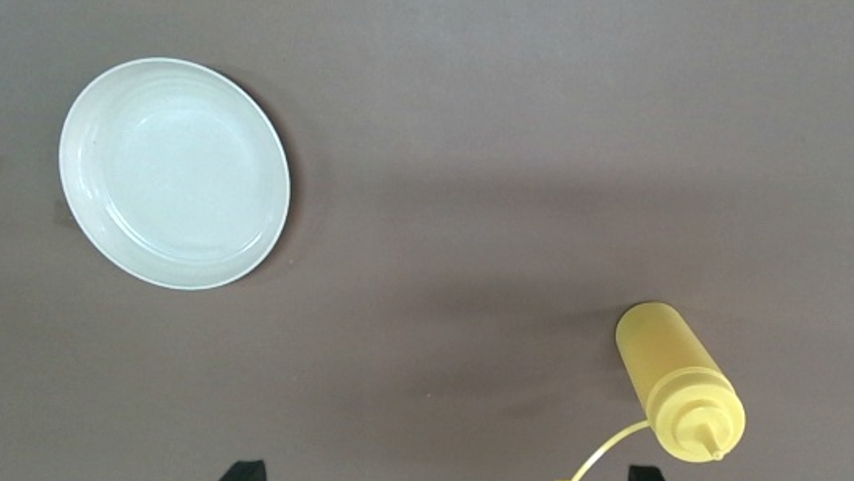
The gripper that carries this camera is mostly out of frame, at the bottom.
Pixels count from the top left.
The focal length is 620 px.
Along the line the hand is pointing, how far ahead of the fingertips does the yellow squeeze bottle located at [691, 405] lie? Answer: Approximately 23.6 cm.
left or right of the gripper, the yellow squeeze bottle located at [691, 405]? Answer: Pretty sure it's right.
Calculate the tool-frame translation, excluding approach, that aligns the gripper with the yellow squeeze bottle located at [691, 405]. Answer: Go 14.5 cm right and 6.7 cm down.
